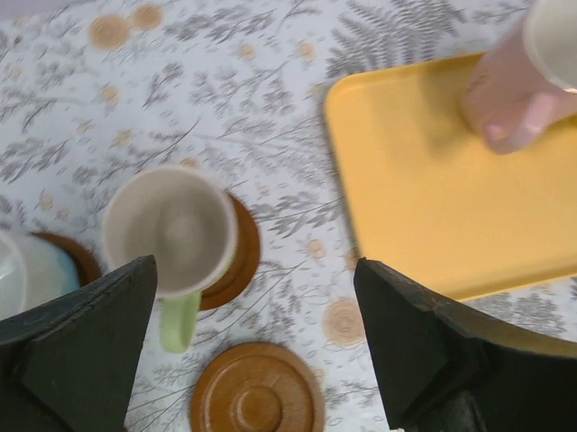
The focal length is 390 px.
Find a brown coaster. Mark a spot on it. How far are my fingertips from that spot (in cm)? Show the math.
Where the fingertips would meet: pixel (255, 268), depth ≈ 14.9 cm
Brown coaster: pixel (229, 287), depth ≈ 32.9 cm
Ahead = object depth - fingertip depth = 32.9 - 14.9 = 18.0 cm
Right of the fingertips ≈ -2.5 cm
Down from the fingertips ≈ 3.8 cm
Distance = sqrt(ahead^2 + right^2 + down^2) = sqrt(18.0^2 + (-2.5)^2 + 3.8^2) = 18.6 cm
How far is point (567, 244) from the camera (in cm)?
34.7
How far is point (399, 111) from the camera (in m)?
0.37
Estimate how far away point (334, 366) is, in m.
0.33
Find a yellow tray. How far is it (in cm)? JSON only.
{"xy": [486, 222], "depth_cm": 34.9}
